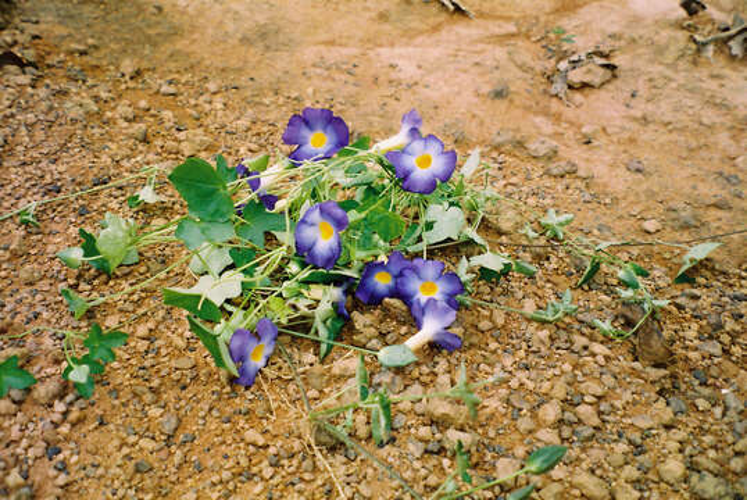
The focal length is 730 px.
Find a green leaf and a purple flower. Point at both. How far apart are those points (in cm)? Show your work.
Green leaf: at (203, 190), depth ≈ 50.9 cm
Purple flower: at (422, 164), depth ≈ 54.5 cm
Offset across the image ≈ 15.7 cm
Depth offset = 54.5 - 50.9 = 3.6 cm
Straight-line distance = √(offset across the image² + depth offset²) = √(15.7² + 3.6²) = 16.1 cm
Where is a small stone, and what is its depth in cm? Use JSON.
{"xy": [589, 77], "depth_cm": 84.1}
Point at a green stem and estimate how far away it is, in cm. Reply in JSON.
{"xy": [328, 342], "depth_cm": 49.5}
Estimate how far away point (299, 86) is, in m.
0.817
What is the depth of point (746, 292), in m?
0.576
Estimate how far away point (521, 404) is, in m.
0.486
